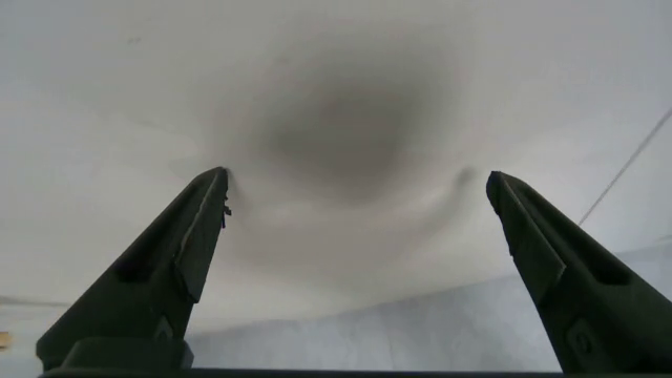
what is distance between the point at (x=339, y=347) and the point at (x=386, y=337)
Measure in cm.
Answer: 10.0 centimetres.
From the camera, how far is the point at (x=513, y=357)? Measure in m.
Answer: 0.556 metres.
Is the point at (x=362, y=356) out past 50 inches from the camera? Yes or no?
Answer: No.
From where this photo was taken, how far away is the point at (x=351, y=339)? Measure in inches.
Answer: 26.6 inches.
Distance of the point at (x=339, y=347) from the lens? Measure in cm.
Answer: 68.3 centimetres.
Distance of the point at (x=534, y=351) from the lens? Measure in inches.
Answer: 21.6 inches.
